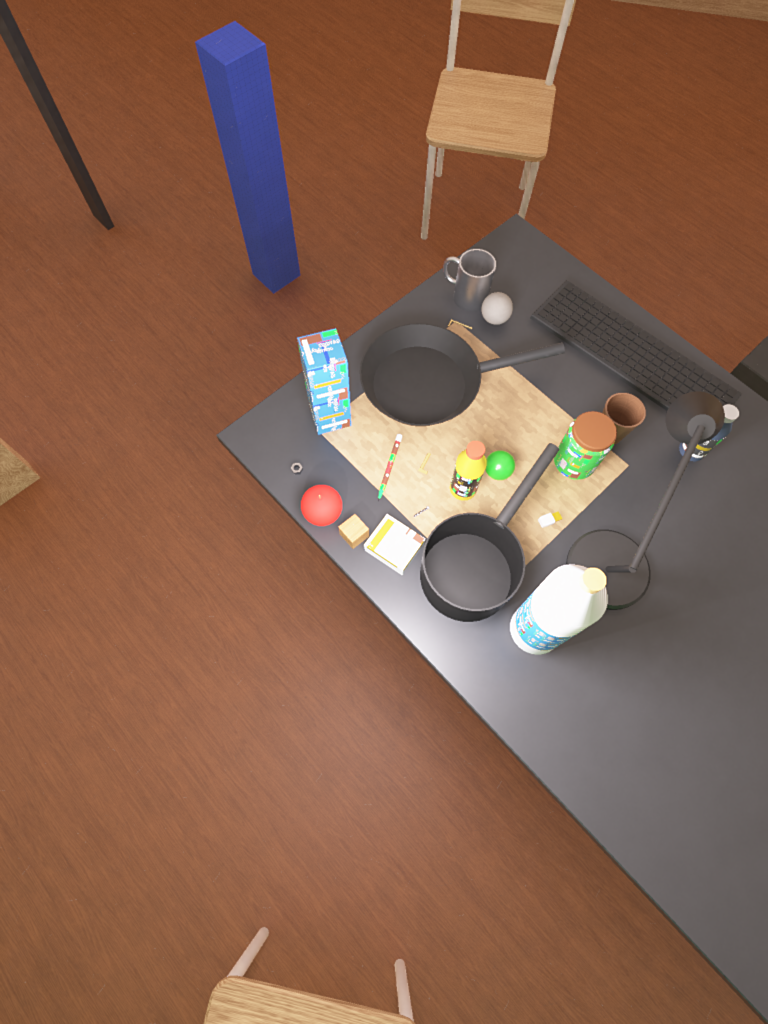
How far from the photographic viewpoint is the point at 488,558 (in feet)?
3.674

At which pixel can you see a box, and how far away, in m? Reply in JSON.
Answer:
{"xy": [394, 544], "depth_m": 1.099}

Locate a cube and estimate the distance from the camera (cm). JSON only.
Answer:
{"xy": [353, 531], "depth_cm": 110.0}

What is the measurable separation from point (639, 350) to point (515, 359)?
10.92 inches

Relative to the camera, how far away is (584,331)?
1298mm

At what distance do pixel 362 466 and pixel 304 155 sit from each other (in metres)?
2.278

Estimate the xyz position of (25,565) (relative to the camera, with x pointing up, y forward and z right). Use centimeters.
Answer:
(-18.0, 208.5, -120.5)

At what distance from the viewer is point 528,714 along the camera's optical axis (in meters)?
1.023

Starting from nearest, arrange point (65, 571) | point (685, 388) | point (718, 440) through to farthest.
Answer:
point (718, 440), point (685, 388), point (65, 571)

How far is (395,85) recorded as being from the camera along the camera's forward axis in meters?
3.026

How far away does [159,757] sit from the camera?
186.5cm

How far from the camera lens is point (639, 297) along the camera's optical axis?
2.552 metres

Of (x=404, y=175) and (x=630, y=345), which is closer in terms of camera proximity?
(x=630, y=345)

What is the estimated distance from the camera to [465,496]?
1.148 metres

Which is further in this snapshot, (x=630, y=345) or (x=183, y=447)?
(x=183, y=447)

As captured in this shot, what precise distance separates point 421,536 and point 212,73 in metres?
1.568

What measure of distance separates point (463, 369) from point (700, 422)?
1.539ft

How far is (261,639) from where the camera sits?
78.83 inches

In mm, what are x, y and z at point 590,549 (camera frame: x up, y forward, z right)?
(-67, 1114, 371)
